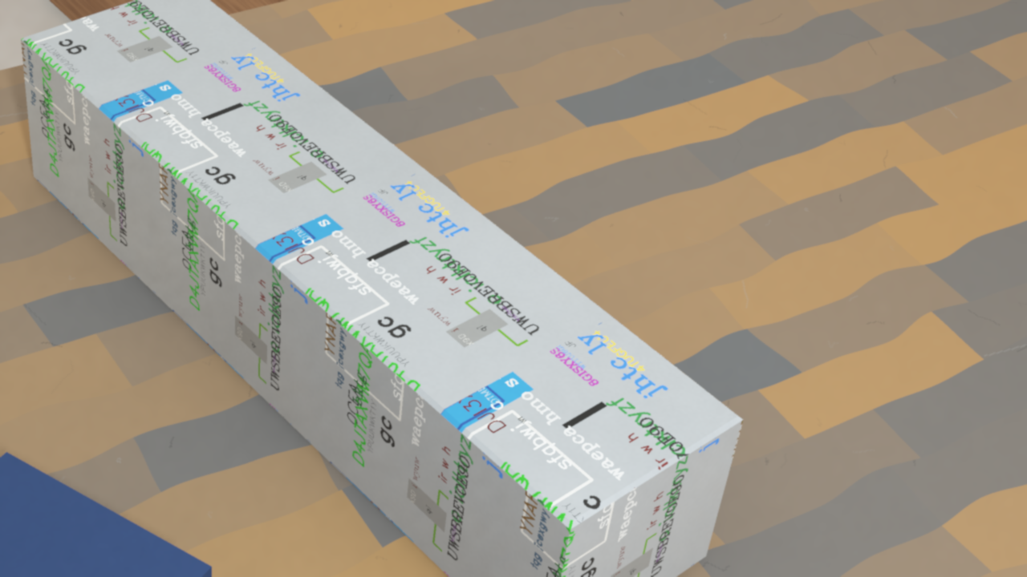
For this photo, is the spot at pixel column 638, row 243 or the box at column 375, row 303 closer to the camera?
box at column 375, row 303
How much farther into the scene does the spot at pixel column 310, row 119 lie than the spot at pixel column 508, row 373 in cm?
5.3
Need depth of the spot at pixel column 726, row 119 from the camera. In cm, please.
46.4
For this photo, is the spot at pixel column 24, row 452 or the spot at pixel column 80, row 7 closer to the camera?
spot at pixel column 24, row 452
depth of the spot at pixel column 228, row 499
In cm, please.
34.6
